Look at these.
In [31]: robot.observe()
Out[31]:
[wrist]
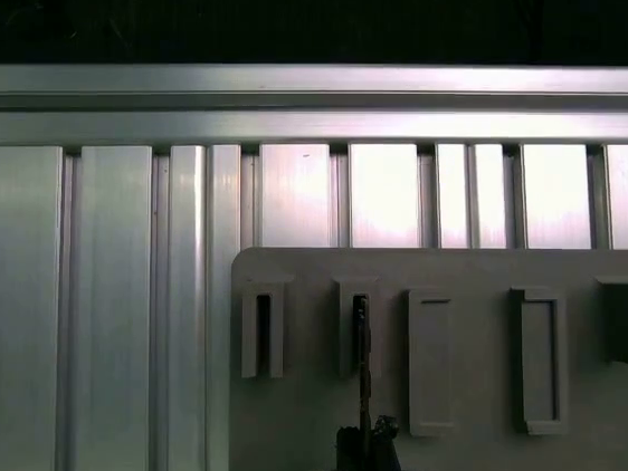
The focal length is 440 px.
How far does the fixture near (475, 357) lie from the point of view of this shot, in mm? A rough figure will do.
approx. 183 mm

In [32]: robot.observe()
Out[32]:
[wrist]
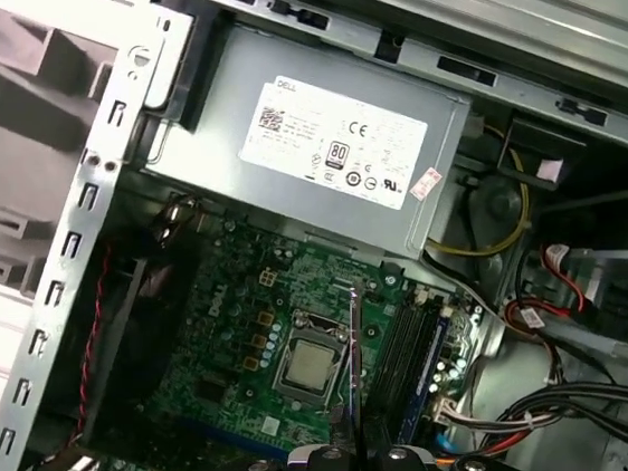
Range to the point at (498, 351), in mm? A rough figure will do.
approx. 355 mm

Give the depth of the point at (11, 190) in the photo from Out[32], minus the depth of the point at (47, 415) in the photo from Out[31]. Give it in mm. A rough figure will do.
173 mm

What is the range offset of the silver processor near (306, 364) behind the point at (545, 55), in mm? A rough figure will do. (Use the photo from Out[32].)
approx. 152 mm

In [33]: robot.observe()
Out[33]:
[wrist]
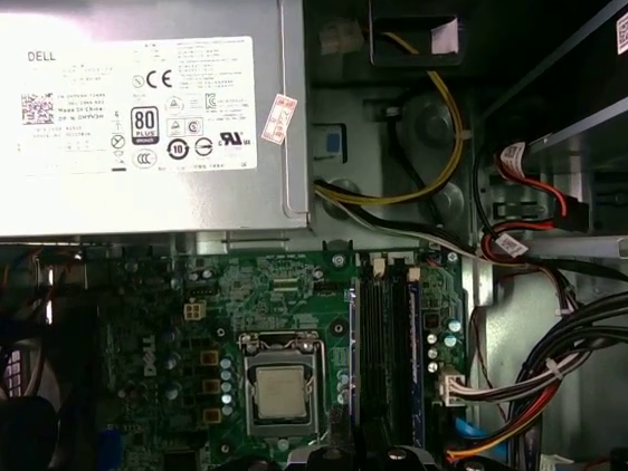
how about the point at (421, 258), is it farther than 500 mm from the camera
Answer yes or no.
no

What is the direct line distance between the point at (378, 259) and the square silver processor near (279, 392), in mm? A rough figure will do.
approx. 103 mm

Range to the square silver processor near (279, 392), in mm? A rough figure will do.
approx. 274 mm

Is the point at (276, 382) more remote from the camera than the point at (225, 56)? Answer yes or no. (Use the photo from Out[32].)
yes

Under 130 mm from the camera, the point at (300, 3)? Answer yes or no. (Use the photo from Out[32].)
no

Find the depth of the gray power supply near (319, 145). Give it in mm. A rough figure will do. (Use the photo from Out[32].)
approx. 205 mm

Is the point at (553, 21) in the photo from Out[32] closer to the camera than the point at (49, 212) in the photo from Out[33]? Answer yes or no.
no

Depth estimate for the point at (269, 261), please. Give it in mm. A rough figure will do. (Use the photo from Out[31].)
approx. 188 mm

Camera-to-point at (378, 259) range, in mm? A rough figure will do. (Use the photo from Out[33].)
approx. 272 mm

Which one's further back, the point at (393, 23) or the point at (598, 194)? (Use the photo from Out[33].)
the point at (598, 194)

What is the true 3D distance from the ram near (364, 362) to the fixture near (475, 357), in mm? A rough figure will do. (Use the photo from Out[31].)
approx. 66 mm

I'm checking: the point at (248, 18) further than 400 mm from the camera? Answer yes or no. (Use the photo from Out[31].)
yes

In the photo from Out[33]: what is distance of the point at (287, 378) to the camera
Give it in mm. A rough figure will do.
approx. 274 mm

